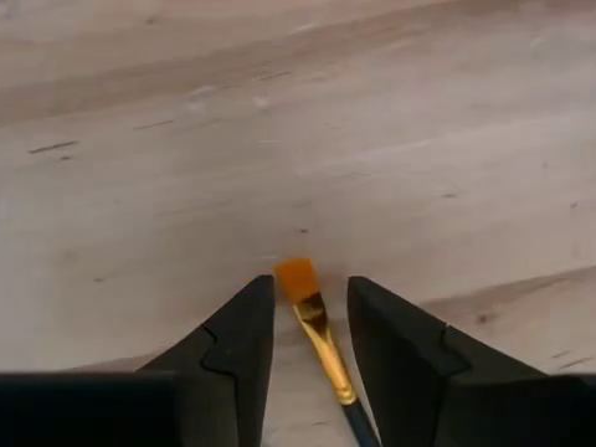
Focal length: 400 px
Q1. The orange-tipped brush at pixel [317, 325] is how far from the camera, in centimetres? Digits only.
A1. 11.2

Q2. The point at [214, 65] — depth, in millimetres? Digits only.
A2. 97

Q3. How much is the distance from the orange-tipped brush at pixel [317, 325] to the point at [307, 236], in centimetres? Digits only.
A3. 2.5

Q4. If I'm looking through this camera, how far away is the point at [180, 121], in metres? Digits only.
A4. 0.098

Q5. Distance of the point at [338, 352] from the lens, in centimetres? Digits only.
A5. 11.6

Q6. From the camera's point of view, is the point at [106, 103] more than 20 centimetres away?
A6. no

